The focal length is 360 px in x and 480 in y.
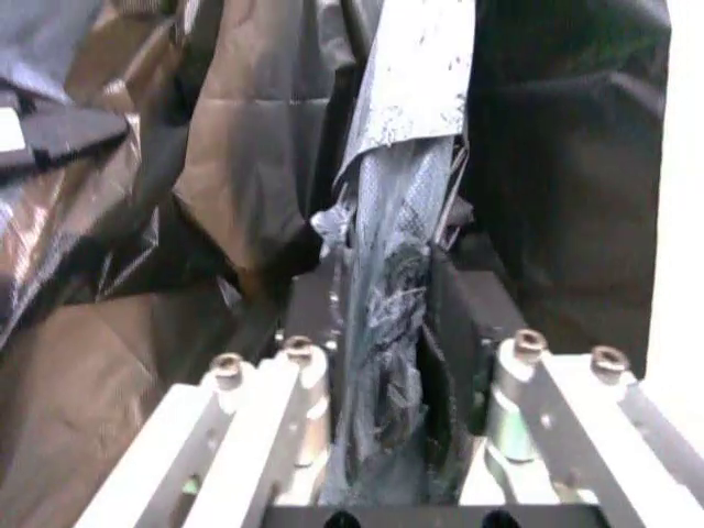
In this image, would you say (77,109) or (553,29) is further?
(553,29)

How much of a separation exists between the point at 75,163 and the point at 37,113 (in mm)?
18

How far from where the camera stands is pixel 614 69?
194mm

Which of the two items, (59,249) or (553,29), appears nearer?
(59,249)

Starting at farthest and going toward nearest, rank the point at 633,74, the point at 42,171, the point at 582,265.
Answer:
the point at 582,265, the point at 633,74, the point at 42,171

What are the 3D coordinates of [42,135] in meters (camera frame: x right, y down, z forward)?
(-0.118, -0.038, 0.138)

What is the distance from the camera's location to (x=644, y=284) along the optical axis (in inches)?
8.80

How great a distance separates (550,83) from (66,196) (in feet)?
0.837

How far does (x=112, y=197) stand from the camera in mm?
161

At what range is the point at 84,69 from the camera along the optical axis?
0.507ft

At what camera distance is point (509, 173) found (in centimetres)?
24.2

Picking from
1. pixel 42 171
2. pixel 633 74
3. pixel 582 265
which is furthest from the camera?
pixel 582 265

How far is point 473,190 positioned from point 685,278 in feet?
0.580

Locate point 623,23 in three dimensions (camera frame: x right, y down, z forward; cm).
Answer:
(14.8, -9.7, 18.7)

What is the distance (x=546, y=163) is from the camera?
0.227 metres

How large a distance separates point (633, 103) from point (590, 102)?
0.066 feet

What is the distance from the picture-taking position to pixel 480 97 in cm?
23.4

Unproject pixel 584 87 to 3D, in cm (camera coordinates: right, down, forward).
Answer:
(13.8, -7.7, 20.3)

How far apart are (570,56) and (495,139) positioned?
0.053m

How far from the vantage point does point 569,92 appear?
0.208 m

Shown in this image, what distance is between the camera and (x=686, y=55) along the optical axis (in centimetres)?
22.7

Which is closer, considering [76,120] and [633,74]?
[76,120]

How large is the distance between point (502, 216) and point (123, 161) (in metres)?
0.234
